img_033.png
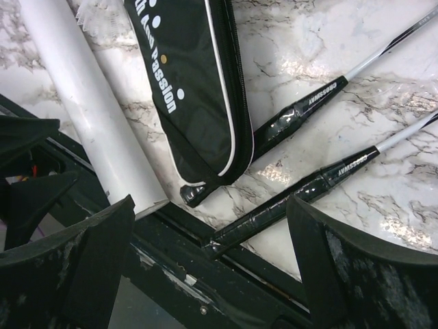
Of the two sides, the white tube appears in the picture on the left.
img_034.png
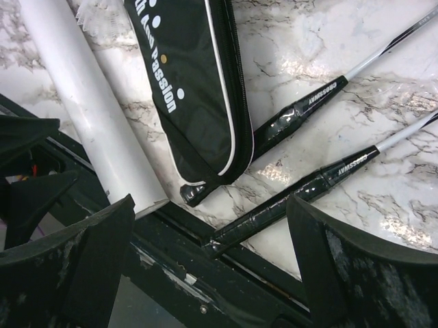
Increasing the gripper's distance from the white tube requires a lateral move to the right.
